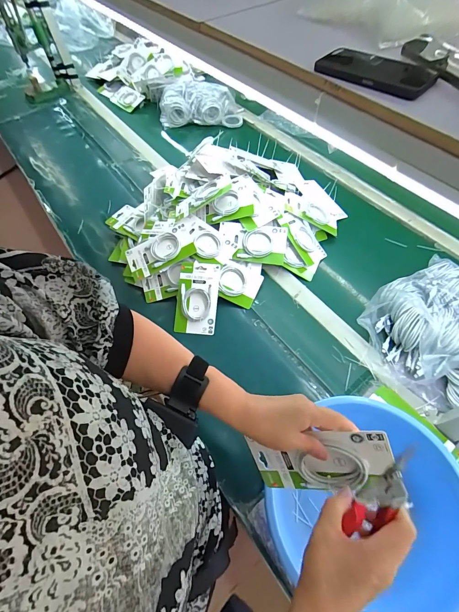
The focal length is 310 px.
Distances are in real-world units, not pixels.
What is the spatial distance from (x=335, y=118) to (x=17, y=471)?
58.4 cm

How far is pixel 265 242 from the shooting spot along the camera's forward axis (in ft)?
2.71

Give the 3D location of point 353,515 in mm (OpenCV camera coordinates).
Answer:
(123, 207, 303)

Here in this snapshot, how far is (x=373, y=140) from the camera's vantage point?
457 mm

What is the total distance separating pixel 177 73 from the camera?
4.897 ft

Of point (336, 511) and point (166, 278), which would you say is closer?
point (336, 511)

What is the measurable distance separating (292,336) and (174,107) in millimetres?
1139

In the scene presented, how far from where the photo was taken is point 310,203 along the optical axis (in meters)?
0.94

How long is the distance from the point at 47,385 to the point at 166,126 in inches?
55.39

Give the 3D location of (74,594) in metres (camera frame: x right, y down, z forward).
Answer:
(-0.077, 0.144, 0.153)

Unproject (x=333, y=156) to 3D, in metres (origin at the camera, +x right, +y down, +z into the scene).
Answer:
(0.389, -0.555, 1.142)

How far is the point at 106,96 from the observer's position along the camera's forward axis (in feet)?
4.98

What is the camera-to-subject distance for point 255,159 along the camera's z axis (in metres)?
1.07

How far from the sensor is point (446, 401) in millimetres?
649

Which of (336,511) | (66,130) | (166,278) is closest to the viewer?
(336,511)

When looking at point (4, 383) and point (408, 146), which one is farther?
point (408, 146)

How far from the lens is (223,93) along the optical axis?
1.29 m

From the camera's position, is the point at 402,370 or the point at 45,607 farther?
the point at 402,370

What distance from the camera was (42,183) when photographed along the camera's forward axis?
1147 mm

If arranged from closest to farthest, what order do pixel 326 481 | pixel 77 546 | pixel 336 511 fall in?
pixel 77 546
pixel 336 511
pixel 326 481

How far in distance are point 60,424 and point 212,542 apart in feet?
0.95

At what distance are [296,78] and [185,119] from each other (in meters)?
0.95

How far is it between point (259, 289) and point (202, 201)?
28.5 centimetres
